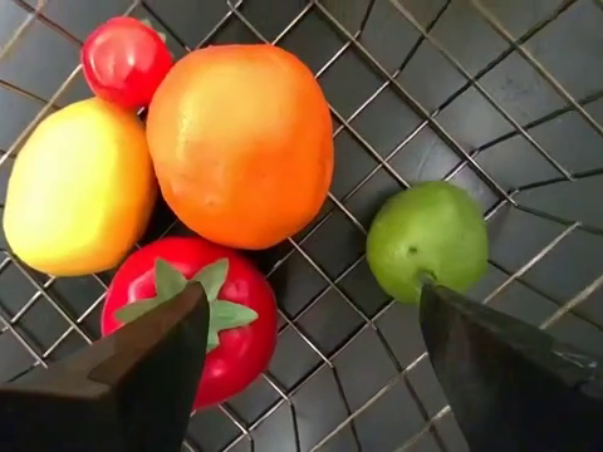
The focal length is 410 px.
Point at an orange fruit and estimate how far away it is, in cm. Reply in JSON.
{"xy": [239, 138], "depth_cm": 13.0}
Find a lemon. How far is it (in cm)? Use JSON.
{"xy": [76, 188], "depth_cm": 15.2}
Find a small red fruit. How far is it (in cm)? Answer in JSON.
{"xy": [126, 57], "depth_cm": 14.8}
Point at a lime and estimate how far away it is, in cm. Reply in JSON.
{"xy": [426, 239], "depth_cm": 14.6}
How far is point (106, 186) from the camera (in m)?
0.154
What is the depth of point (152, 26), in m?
0.200
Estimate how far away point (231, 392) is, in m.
0.149
